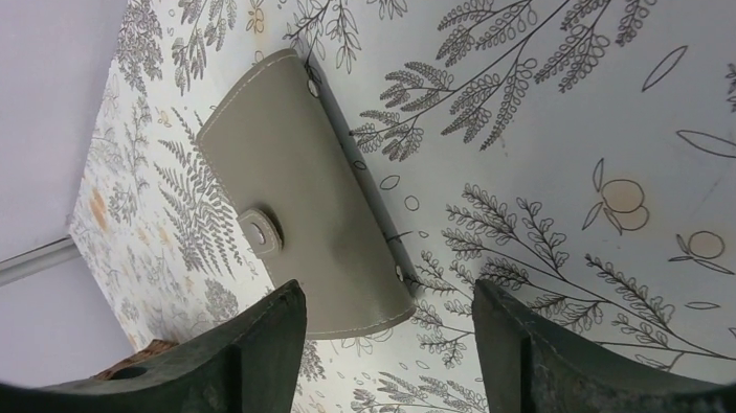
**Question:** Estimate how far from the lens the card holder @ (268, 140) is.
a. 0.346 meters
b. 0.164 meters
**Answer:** b. 0.164 meters

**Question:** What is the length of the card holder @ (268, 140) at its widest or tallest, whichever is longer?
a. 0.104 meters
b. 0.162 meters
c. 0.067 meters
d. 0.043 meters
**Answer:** a. 0.104 meters

